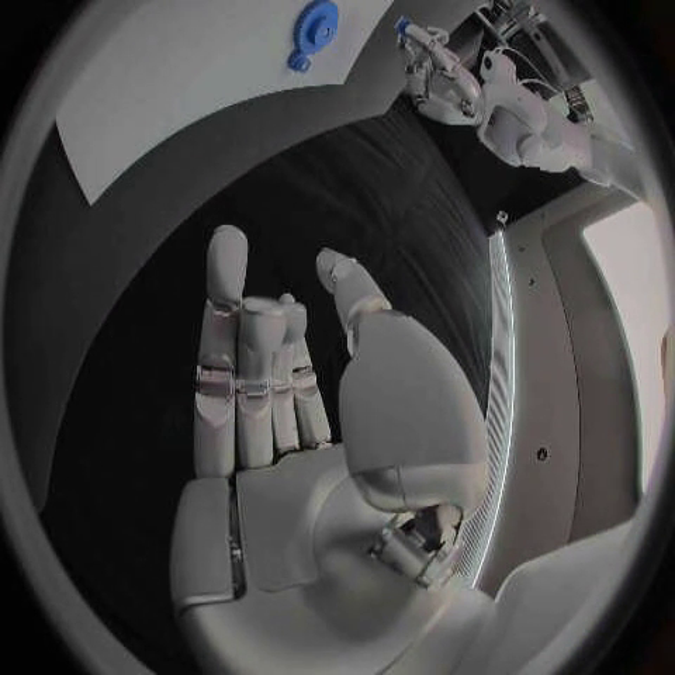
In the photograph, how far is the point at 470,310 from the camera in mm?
1161

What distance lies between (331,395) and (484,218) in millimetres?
3033

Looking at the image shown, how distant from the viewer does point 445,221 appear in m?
1.280

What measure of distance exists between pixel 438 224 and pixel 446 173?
1.068 meters

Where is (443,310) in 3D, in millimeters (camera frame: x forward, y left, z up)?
(977, -640, 122)

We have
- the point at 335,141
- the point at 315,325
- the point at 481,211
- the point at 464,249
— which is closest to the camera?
the point at 315,325

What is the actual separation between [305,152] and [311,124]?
62.3 centimetres

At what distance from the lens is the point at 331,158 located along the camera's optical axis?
0.832m

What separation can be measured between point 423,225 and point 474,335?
2.283ft

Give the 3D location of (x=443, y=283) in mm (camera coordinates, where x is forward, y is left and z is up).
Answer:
(1046, -694, 265)

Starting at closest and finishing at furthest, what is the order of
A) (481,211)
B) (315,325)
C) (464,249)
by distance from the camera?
1. (315,325)
2. (464,249)
3. (481,211)

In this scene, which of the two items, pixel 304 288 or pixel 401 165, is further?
pixel 401 165

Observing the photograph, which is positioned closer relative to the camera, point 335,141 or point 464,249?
point 335,141

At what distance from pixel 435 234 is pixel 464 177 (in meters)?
1.658

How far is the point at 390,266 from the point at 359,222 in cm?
21.9

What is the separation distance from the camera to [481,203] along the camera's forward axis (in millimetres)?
1904

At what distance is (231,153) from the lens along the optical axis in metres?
0.187

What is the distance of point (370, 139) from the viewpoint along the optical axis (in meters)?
1.046

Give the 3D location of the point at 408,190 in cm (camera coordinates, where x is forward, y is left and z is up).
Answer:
(110.8, -53.0, 81.0)

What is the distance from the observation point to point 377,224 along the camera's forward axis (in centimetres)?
87.9

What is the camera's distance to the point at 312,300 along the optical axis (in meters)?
0.630

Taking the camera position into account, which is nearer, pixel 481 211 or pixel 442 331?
pixel 442 331

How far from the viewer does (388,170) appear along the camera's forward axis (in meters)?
1.051
